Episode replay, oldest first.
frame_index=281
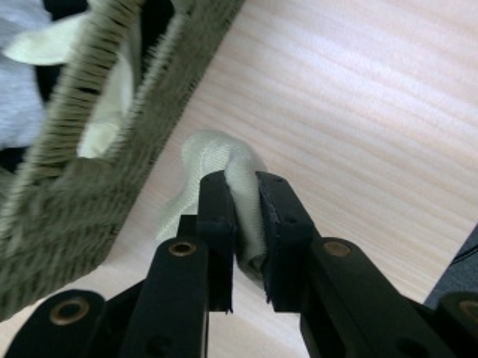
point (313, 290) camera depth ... 2.9 in.
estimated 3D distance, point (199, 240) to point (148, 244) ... 6.7 in.
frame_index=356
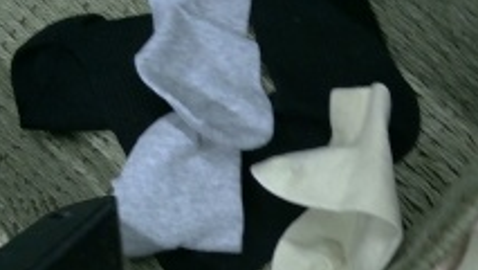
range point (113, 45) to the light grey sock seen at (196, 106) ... 2.9 in.
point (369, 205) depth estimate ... 8.6 in.
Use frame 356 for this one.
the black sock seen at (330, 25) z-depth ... 11.8 in.
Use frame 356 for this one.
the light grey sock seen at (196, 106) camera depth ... 11.3 in.
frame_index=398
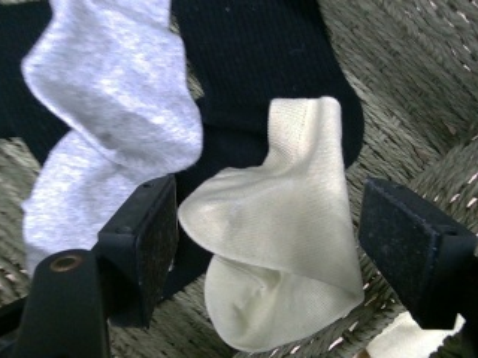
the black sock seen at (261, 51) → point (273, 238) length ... 3.9 in.
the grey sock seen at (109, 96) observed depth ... 6.1 in.
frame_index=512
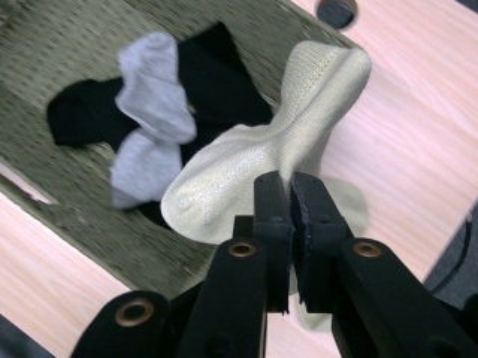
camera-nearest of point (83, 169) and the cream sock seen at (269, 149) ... The cream sock seen at (269, 149).
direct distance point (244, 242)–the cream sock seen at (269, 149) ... 2.7 in.
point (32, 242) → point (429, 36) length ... 20.4 in.
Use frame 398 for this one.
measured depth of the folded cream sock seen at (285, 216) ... 5.2 in.
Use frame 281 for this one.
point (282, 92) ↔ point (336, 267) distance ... 6.5 in.
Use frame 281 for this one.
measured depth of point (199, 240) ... 2.9 in.
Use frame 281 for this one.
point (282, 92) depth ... 8.4 in.
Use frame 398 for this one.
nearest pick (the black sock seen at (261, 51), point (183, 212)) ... Point (183, 212).
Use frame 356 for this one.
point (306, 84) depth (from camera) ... 11.6 in.
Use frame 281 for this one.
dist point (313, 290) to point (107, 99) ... 7.3 in.
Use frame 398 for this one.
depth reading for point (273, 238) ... 5.1 in.
